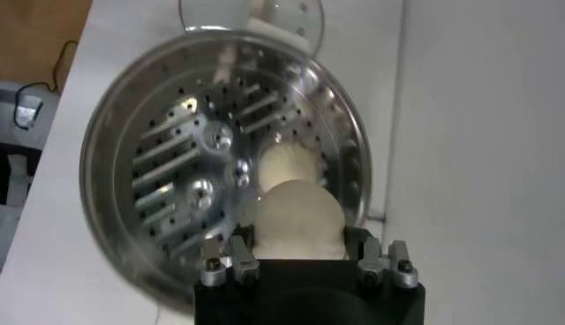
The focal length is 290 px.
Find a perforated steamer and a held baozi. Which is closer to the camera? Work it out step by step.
Perforated steamer: pixel (159, 190), depth ≈ 34.2 cm
Held baozi: pixel (297, 219), depth ≈ 22.3 cm
Compare the depths: 22.3 < 34.2
Answer: held baozi
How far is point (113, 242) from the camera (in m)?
0.276
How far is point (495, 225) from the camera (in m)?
0.350
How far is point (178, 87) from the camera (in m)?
0.362
